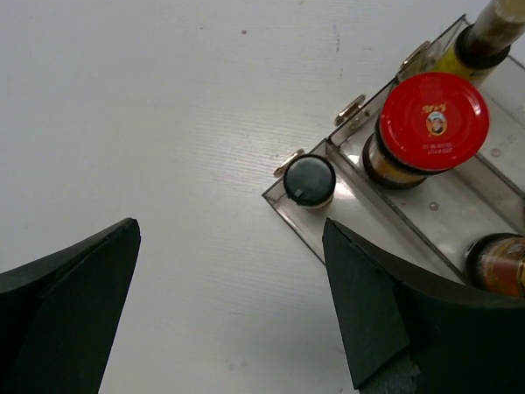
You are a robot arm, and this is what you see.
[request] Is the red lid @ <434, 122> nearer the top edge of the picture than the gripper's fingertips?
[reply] Yes.
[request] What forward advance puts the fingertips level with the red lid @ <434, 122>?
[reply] About 9.1 cm.
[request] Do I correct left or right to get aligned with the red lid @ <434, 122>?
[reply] Pretty sure it's right.
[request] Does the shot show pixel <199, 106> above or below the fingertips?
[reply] Pixel <199, 106> appears above the fingertips in the shot.
